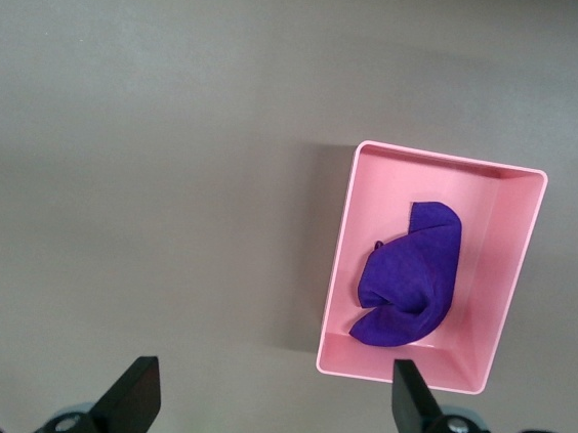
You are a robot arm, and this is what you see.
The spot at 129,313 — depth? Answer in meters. 0.654 m
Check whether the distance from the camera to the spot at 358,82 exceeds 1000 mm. no
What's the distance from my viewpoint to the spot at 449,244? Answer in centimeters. 57.3 cm
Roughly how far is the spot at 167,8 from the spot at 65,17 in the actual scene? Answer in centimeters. 14.3 cm
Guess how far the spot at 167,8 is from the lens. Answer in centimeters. 55.1 cm
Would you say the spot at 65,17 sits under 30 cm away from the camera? no
